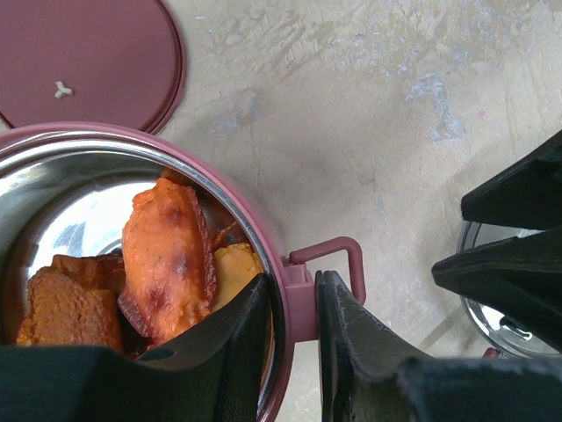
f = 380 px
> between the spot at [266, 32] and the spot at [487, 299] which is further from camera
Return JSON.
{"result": "spot at [266, 32]"}
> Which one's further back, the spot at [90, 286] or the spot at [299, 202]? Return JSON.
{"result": "spot at [299, 202]"}
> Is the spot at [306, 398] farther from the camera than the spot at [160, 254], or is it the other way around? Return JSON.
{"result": "spot at [306, 398]"}
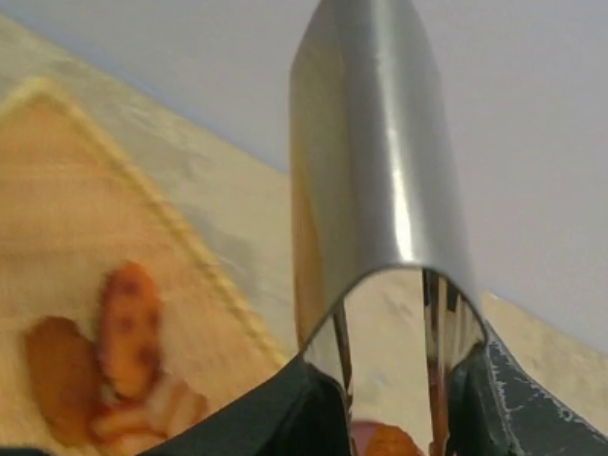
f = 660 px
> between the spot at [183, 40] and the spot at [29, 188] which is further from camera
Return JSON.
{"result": "spot at [183, 40]"}
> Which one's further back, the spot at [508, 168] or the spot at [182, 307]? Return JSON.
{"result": "spot at [508, 168]"}
